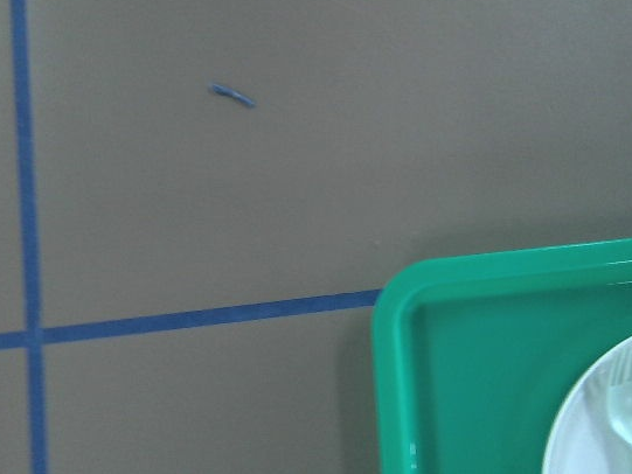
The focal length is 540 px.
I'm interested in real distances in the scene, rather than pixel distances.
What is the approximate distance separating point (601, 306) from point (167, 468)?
0.273 meters

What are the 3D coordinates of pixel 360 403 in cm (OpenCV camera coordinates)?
(2.6, 9.8, 31.6)

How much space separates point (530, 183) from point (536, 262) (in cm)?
6.0

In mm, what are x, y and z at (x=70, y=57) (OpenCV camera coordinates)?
(-150, -110, 339)

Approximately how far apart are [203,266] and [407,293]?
0.399 feet

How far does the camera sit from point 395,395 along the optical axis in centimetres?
28.6

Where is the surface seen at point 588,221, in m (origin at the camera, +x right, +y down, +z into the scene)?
(0.165, -0.010, 0.326)

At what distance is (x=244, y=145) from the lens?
333mm

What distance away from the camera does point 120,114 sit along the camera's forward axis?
1.100ft

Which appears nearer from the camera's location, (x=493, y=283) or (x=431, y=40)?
(x=493, y=283)

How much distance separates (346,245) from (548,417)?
0.511ft

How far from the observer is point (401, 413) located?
11.23 inches

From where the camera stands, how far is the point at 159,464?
313mm

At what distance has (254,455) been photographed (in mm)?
313

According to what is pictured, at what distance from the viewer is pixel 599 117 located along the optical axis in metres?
0.333

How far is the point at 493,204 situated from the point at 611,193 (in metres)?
0.073

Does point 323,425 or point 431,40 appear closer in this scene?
point 323,425

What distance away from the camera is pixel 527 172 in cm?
33.0

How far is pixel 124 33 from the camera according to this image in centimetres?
34.1

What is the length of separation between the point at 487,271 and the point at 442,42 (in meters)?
0.147
